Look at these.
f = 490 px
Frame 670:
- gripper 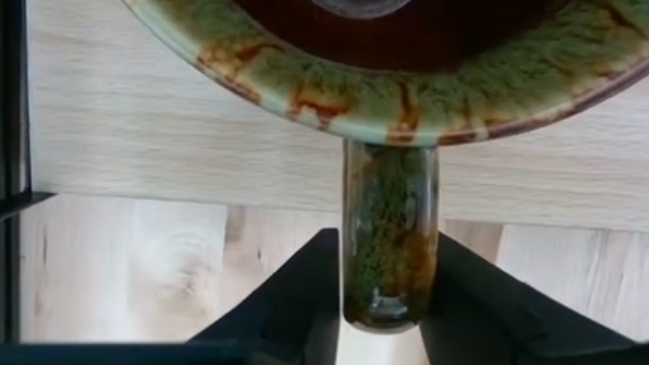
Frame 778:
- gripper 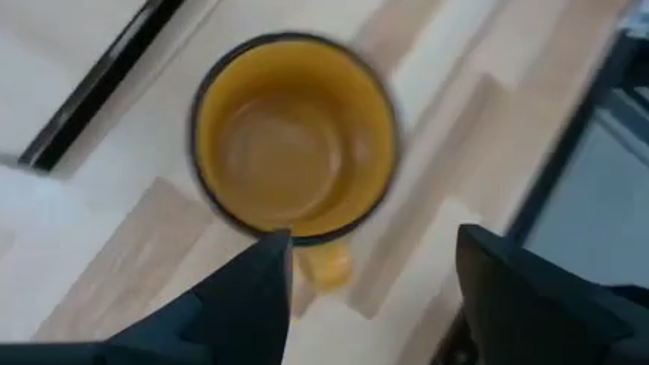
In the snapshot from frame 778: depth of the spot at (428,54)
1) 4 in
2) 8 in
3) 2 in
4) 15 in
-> 4
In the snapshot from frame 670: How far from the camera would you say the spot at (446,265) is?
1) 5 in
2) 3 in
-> 2
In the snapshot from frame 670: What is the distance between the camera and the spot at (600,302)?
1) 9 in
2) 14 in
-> 1
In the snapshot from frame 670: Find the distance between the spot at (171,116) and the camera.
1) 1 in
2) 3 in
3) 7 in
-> 3
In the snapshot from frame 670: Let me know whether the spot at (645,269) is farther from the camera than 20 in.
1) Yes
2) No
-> 2
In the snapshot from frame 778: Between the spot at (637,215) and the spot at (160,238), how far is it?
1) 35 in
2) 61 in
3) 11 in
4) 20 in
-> 2
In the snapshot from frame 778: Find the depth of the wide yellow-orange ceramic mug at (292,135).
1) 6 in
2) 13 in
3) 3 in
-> 2
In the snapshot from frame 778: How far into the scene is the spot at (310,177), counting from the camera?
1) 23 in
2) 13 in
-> 2
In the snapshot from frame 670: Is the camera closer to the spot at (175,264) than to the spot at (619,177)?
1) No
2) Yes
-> 1
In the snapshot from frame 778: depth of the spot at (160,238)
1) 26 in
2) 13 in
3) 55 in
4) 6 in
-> 2
